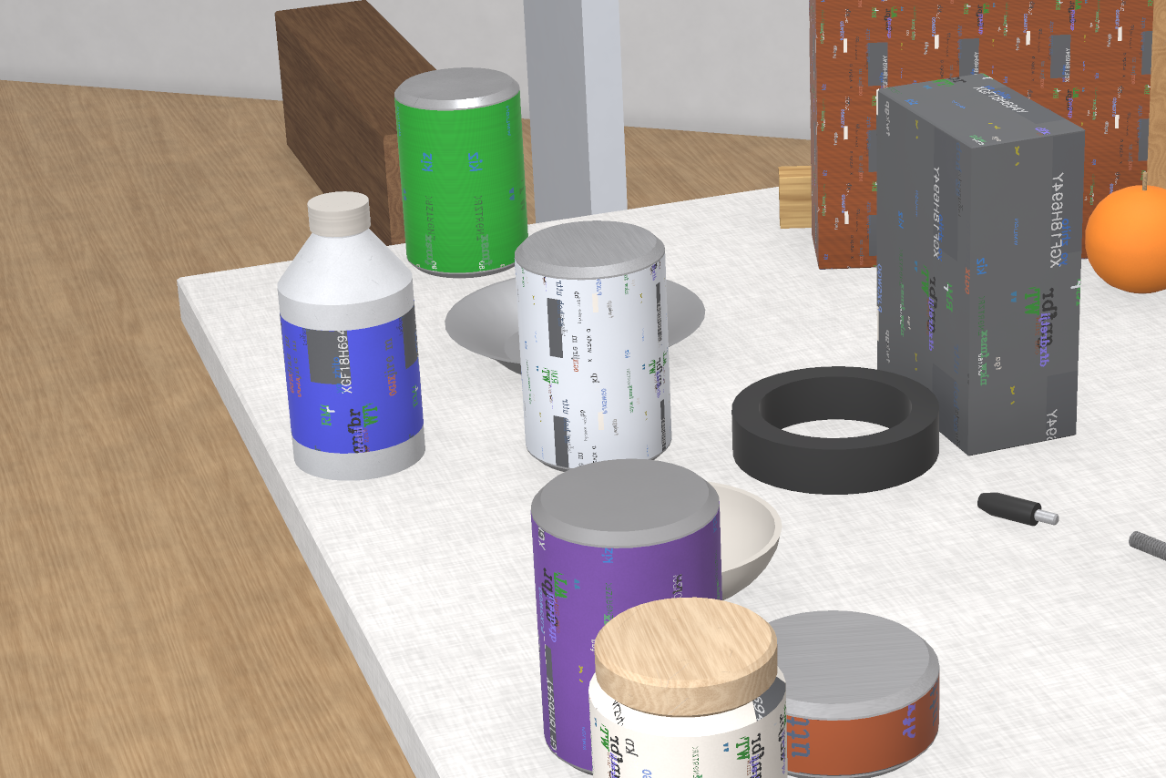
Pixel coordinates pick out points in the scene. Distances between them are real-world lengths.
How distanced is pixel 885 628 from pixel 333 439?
1.133 feet

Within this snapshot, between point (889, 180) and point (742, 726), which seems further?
point (889, 180)

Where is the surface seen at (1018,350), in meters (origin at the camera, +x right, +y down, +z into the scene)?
(0.214, -0.019, 1.304)

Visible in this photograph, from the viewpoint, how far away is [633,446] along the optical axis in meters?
1.31

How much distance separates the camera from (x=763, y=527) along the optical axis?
1.21 metres

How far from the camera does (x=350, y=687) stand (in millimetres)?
3020

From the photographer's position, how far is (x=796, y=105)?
15.605 ft

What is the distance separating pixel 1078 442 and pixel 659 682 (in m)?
0.47

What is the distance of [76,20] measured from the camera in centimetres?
524.8

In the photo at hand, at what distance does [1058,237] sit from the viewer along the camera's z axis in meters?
1.29

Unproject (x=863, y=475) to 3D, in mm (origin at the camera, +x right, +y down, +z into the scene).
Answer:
(135, 41, 1280)

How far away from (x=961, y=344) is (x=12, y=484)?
2465mm

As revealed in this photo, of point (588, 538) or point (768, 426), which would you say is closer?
point (588, 538)

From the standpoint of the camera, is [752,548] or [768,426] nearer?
[752,548]

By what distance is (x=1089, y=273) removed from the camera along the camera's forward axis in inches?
60.57

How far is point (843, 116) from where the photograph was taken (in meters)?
1.53

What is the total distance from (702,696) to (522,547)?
1.093ft
